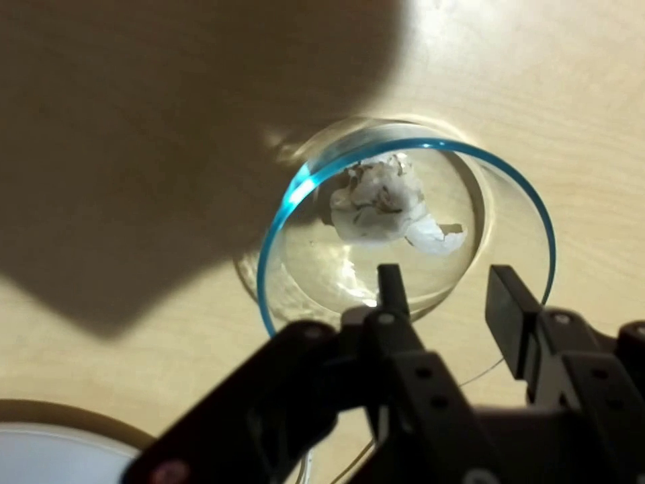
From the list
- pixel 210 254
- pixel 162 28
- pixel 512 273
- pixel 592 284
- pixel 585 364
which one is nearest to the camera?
pixel 585 364

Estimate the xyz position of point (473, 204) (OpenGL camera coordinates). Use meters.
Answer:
(0.095, 0.024, -0.303)

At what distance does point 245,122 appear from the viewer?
27.8 centimetres

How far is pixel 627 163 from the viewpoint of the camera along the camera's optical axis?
29.9 cm

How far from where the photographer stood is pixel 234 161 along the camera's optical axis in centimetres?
28.7

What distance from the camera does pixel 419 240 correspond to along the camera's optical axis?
0.29 m

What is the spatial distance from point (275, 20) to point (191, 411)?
21.5cm

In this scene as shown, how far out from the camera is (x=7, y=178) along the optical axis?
285 millimetres

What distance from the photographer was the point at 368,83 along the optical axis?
0.886ft

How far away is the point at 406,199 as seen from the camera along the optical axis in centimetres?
25.7

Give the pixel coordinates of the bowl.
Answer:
(417, 143)

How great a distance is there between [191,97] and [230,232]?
0.271ft

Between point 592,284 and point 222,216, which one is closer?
point 222,216

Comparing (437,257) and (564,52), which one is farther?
(437,257)

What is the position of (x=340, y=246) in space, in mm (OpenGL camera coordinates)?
(12, -3, -315)

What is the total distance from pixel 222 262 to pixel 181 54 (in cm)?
12.4

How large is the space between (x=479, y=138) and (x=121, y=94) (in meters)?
0.20

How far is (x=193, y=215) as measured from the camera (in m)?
0.30

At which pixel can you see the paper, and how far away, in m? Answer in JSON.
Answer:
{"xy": [381, 202], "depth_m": 0.254}
